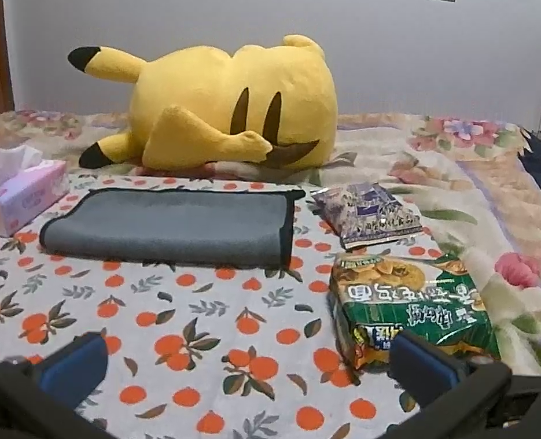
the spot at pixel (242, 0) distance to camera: 161.1 cm.
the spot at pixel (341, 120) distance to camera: 101.9 cm.
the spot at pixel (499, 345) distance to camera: 35.5 cm.
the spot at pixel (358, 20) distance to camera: 160.4 cm.
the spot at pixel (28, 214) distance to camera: 53.9 cm.
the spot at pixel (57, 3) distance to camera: 164.8 cm.
